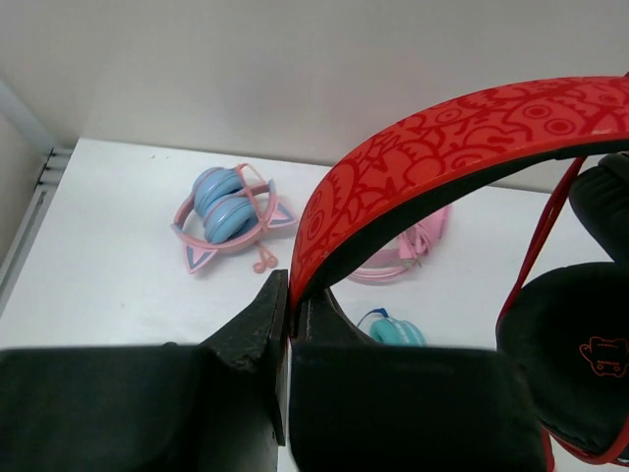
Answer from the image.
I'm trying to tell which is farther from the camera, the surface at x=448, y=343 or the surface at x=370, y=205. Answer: the surface at x=448, y=343
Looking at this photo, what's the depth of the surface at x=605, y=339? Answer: 0.159 m
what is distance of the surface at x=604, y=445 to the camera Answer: 0.148 m
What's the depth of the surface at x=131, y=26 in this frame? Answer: 0.460 m
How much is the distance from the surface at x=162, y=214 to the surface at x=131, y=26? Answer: 0.267 m
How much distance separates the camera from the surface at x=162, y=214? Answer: 0.612 m
